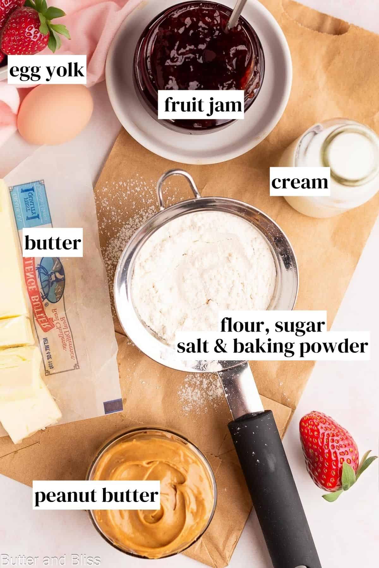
Along the camera's viewing axis, the surface at 85,68 is 0.481m out.
Measured point to point, the white flour at 201,272 and the creamy peanut butter at 174,494 are 0.148m apart.
The blue label on butter wrapper appears at a camera distance of 0.503m.
In this image, the depth of the white flour at 201,272 is roughly 0.462m.
The distance between the lens and the creamy peanut butter is 0.470m.
Looking through the camera, the eggshell at 54,113 is about 0.473m away.
Relative to the camera, the dark red fruit jam sits at a depth of 0.441m.
